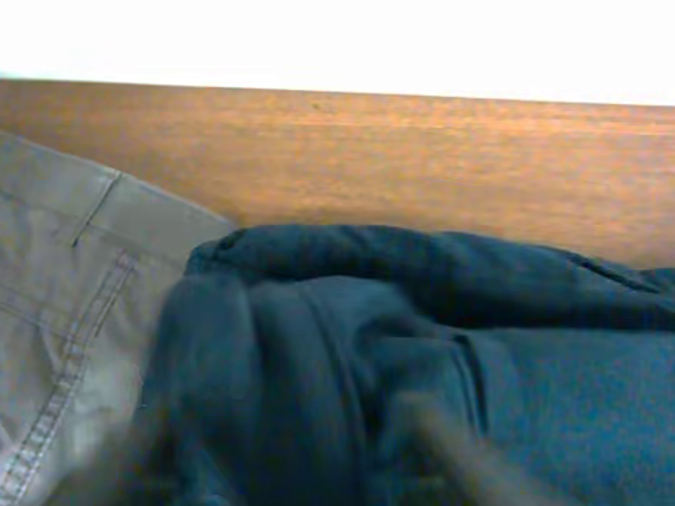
Hit the fabric at (x=571, y=352) from its left side, as seen in the image: would it move toward the picture's middle?
=> No.
Is the right half of the image free of the part of the grey garment at (x=18, y=248)?
=> Yes.
In a per-half count of items, which half's total, right or left, does the fabric at (x=571, y=352) add to?
=> Right.
